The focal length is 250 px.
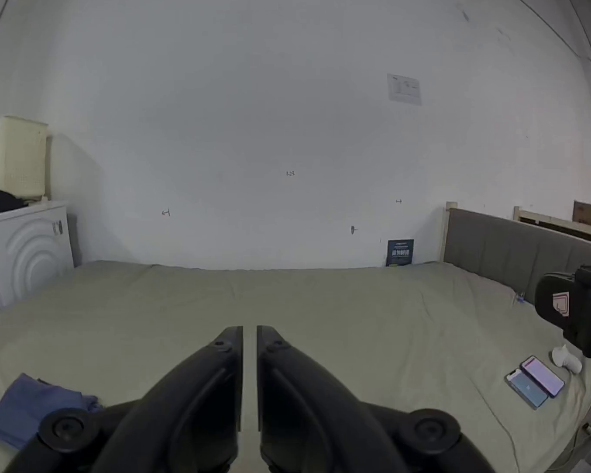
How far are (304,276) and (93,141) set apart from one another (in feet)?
4.565

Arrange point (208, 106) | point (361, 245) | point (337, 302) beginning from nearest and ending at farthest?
point (337, 302) → point (208, 106) → point (361, 245)

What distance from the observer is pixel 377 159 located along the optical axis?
125.8 cm

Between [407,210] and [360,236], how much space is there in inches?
12.69

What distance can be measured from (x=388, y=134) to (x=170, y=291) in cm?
131.5

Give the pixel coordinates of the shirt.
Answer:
(35, 406)

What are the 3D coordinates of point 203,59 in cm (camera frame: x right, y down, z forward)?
(-45.2, -93.9, 102.2)

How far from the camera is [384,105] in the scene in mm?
1200

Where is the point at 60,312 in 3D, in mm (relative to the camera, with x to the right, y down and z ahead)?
(-772, 283, 549)

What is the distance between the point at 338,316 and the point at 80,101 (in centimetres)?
178.5

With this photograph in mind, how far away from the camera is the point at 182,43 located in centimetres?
97.8

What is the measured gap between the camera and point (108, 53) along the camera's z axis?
2.958 feet

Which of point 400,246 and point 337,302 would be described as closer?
point 337,302

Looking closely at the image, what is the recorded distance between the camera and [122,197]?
1120 mm

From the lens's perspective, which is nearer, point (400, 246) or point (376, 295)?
point (376, 295)

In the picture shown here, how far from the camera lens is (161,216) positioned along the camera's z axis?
1173 mm

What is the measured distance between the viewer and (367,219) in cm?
132.1

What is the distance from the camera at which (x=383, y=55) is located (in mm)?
1134
